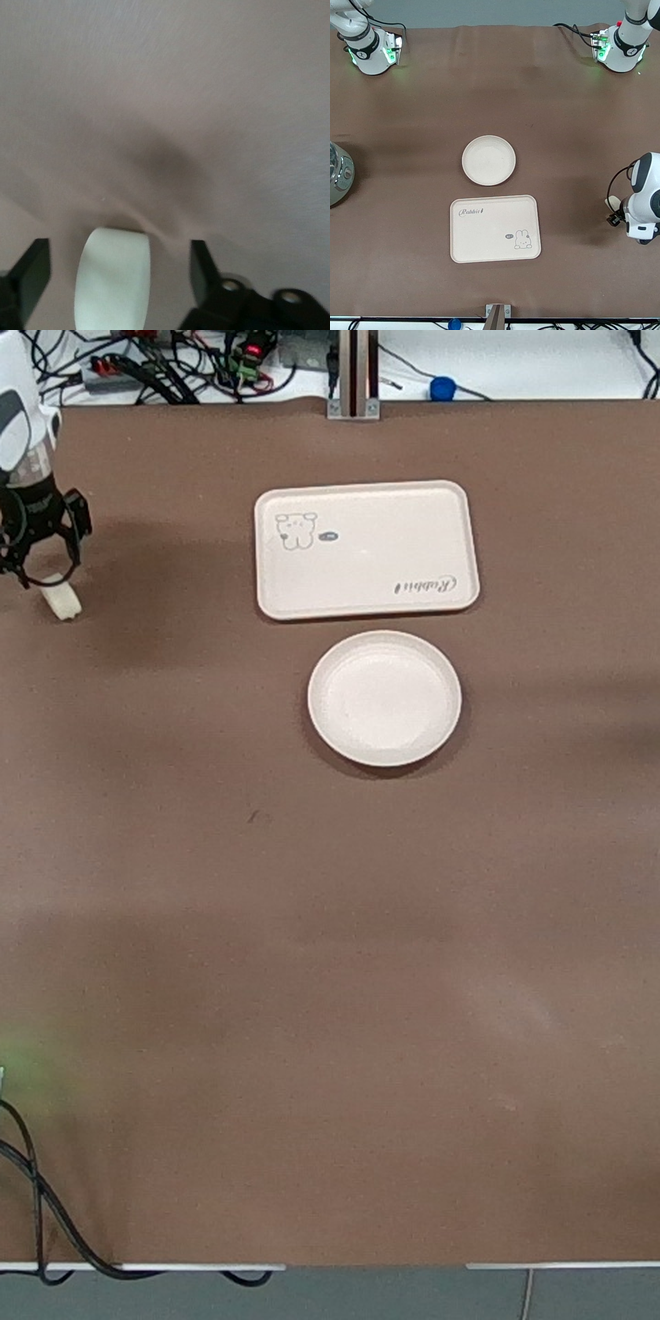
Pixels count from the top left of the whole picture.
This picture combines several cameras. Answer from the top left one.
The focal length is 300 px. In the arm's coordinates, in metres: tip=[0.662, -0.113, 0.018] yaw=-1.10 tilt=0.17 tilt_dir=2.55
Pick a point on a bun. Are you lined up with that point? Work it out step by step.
Bun: pixel (114, 280)
Where the gripper would land: (119, 262)
Gap right in the picture ≈ 0.001 m
Gap up in the picture ≈ 0.002 m
Picture right, in the arm's axes = (cos(yaw), sin(yaw)) = (cos(-1.10), sin(-1.10)) = (0.454, -0.891)
Picture up, in the arm's axes = (-sin(yaw), cos(yaw)) = (0.891, 0.454)
Move = gap right × picture right + gap up × picture up = 0.001 × (0.454, -0.891) + 0.002 × (0.891, 0.454) = (0.002, 0.000) m
Goal = tip + move = (0.662, -0.113) + (0.002, 0.000) = (0.664, -0.113) m
Length of the move = √(0.002² + 0.000²) = 0.002 m
Lined up (within 0.02 m)? 0.002 < 0.02, so yes
